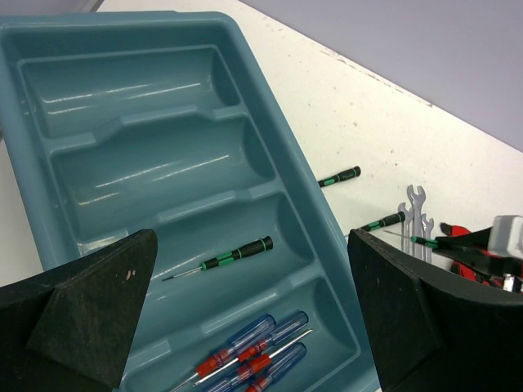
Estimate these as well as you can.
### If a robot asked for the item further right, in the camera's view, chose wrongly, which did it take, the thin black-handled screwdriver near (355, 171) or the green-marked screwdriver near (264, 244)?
the green-marked screwdriver

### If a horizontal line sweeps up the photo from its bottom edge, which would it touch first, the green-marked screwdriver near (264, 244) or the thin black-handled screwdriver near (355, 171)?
the green-marked screwdriver

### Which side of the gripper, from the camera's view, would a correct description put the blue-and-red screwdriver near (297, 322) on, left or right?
right

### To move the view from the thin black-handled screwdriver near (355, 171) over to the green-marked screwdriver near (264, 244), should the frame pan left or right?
left

